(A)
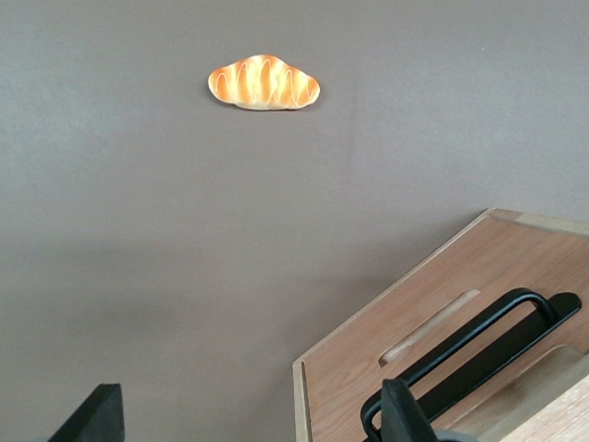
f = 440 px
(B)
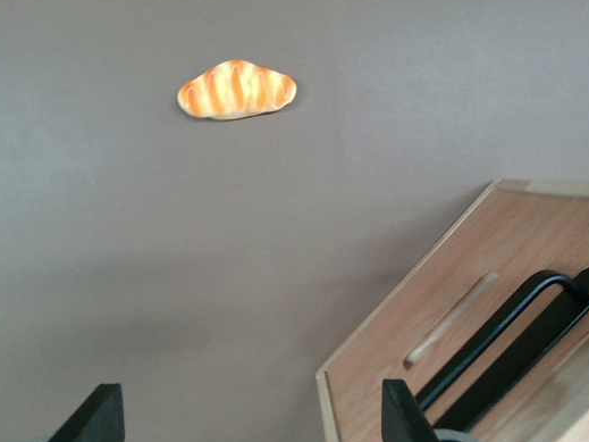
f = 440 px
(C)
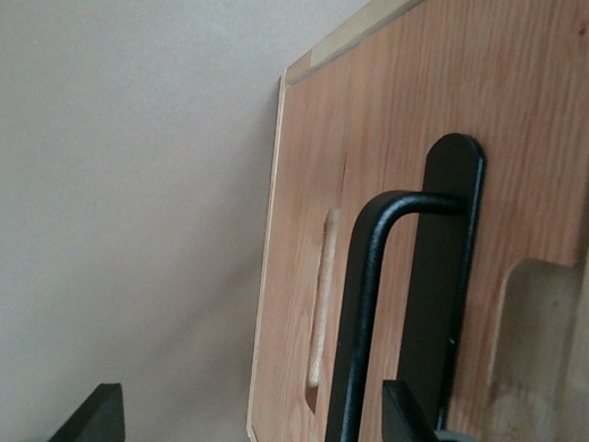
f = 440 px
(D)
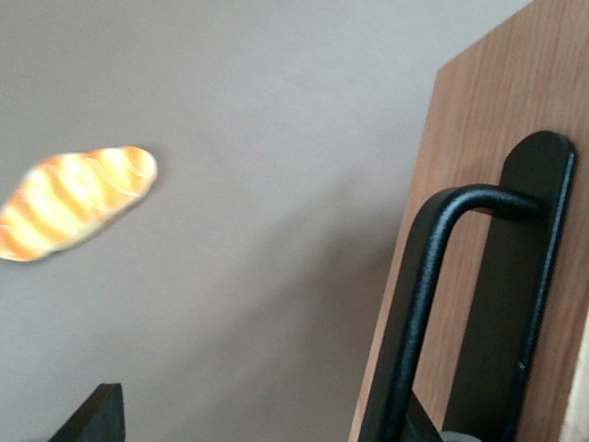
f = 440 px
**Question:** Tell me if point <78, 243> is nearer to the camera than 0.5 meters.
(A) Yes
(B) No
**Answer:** (A)

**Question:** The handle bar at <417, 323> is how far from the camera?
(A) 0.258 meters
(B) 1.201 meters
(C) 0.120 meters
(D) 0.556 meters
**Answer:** (C)

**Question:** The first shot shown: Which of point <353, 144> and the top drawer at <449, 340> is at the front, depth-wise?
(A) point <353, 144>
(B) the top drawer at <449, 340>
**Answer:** (B)

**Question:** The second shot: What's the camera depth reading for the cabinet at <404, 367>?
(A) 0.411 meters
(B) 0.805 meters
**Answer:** (A)

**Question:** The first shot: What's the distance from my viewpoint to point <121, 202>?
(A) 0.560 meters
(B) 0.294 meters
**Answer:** (A)

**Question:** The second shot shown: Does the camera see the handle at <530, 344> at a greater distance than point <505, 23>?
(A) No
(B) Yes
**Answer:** (A)

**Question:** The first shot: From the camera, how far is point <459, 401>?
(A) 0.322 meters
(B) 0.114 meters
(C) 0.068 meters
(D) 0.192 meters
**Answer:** (A)

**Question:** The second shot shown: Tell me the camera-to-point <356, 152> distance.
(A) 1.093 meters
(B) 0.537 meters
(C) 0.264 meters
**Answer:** (B)

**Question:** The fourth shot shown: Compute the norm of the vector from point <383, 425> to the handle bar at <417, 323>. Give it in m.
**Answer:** 0.029 meters

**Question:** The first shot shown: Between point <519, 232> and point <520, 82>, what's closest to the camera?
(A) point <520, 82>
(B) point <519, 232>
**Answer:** (B)

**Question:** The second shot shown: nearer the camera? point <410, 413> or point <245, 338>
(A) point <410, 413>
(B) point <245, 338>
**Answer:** (A)

